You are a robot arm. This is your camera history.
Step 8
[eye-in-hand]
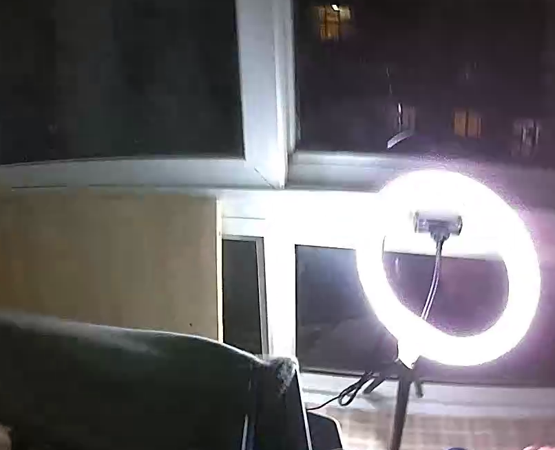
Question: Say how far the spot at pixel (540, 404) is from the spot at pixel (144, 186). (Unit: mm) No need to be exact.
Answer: 881

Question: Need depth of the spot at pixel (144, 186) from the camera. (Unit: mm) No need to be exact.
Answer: 664

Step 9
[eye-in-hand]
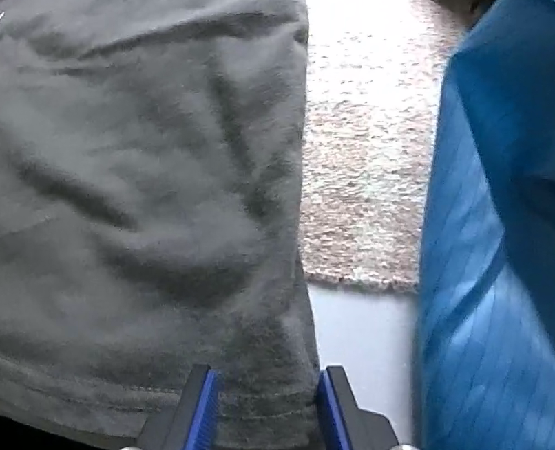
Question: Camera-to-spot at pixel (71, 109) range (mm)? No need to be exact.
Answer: 189

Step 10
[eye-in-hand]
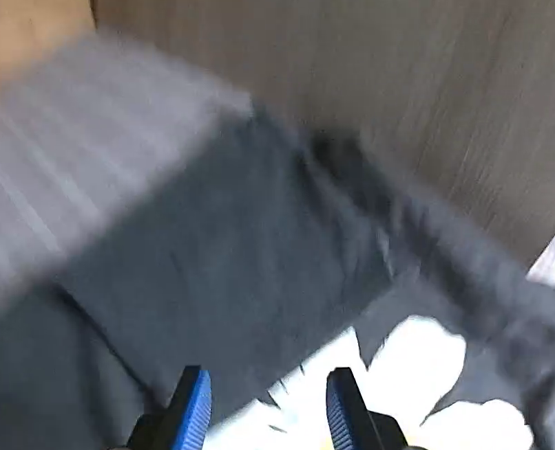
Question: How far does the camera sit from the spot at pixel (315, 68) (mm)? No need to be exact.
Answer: 337

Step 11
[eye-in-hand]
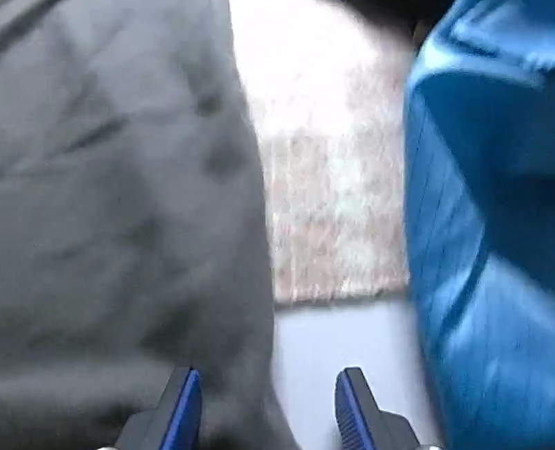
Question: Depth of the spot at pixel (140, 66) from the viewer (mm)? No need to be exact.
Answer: 205

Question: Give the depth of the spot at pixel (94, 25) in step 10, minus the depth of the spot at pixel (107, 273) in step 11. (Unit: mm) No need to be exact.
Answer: 361

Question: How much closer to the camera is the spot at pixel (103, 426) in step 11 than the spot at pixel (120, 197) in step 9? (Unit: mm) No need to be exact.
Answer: 37

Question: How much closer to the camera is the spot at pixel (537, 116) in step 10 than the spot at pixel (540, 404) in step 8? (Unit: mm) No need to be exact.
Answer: 478

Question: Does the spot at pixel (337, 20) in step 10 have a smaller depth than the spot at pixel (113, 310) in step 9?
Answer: no

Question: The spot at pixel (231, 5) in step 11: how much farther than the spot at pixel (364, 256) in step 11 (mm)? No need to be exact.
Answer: 71

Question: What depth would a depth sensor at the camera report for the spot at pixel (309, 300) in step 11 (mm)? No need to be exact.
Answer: 141

